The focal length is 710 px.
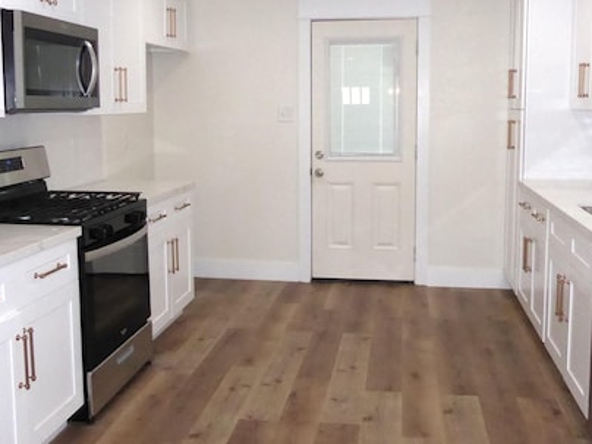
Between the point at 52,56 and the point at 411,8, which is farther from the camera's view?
the point at 411,8

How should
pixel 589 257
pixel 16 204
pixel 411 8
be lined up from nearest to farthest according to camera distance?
pixel 589 257
pixel 16 204
pixel 411 8

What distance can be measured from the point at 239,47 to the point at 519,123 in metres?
2.13

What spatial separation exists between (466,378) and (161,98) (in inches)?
125

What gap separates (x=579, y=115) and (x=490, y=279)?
1437 mm

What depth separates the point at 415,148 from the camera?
17.0 feet

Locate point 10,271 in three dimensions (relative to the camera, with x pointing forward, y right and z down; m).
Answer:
(2.45, -0.98, 0.17)

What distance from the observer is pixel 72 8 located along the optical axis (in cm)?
336

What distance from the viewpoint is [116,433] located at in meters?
3.06

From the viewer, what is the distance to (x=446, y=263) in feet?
17.4

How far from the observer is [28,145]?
3670 mm

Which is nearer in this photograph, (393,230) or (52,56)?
(52,56)

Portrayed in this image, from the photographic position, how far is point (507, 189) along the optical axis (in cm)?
498

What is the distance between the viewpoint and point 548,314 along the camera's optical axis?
3.64 metres

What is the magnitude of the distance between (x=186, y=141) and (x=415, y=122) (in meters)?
1.76

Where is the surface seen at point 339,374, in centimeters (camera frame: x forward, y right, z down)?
(369, 22, 78)

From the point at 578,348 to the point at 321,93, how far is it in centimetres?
285

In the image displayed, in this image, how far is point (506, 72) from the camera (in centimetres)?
499

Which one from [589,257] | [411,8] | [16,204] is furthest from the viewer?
[411,8]

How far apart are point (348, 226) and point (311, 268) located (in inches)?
17.2

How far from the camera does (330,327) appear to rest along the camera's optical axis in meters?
4.43

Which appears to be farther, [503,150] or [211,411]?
[503,150]

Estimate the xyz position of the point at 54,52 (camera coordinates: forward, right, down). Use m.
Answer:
(3.11, -1.07, -0.75)
